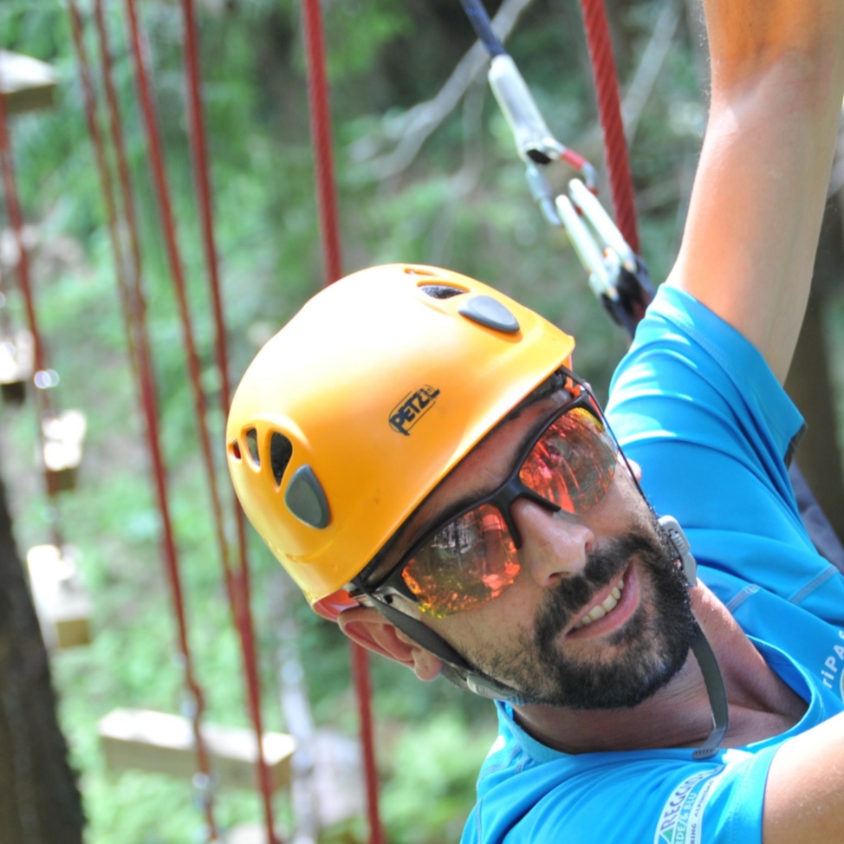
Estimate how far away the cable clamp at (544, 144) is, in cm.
210.0
